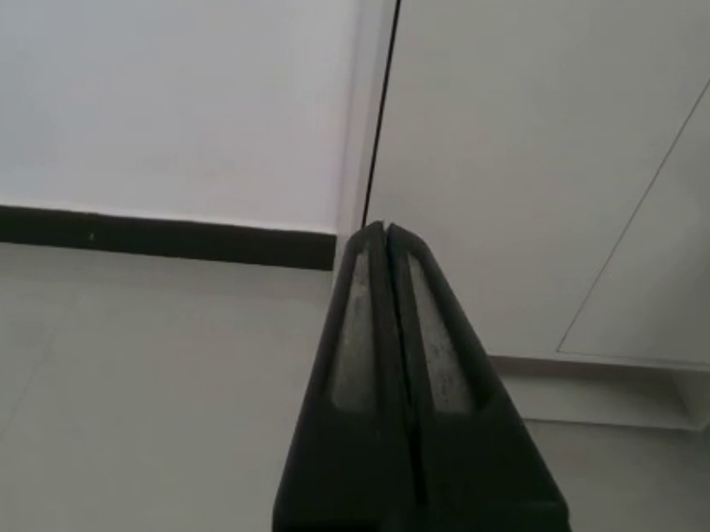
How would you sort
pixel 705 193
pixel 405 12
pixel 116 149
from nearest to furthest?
pixel 405 12 → pixel 705 193 → pixel 116 149

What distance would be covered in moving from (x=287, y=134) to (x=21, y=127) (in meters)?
0.36

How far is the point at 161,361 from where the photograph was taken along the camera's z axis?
72.2 cm

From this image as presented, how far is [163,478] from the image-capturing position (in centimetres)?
61.6

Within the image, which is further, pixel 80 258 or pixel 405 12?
pixel 80 258

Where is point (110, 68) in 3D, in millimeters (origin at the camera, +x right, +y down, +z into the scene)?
(-308, -249, 679)

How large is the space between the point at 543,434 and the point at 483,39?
0.53 meters

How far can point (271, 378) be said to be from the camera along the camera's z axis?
726 mm

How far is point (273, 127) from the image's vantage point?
0.73 metres

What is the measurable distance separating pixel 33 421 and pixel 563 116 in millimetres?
662

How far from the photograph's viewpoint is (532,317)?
0.59 meters

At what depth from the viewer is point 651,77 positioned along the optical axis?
16.33 inches

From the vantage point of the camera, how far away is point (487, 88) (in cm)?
41.5

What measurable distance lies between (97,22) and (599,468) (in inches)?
32.70

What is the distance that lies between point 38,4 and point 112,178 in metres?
0.24

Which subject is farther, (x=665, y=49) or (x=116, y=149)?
(x=116, y=149)

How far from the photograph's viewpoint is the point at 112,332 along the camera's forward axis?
743mm

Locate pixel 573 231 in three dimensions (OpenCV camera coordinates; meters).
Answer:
(0.202, -0.032, 0.514)

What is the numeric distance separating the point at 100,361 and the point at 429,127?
53.5 cm

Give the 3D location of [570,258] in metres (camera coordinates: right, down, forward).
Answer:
(0.208, -0.008, 0.537)

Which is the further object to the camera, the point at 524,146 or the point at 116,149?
the point at 116,149

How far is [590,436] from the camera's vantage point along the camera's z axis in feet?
2.42

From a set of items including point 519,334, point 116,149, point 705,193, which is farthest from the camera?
point 116,149
